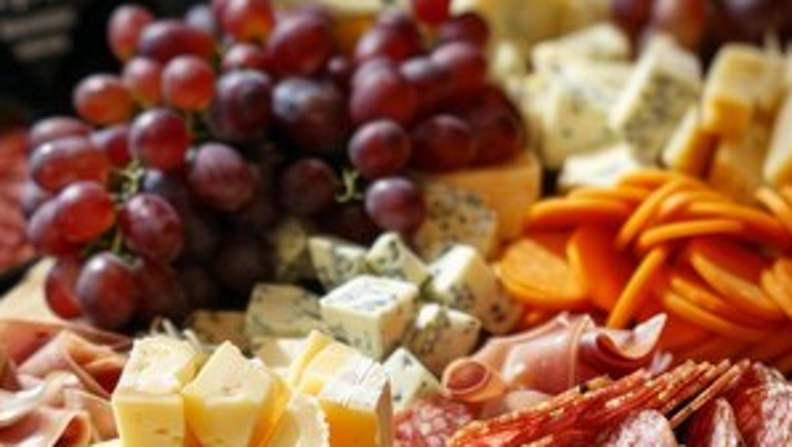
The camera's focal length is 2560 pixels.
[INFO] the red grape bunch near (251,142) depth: 68.8 cm
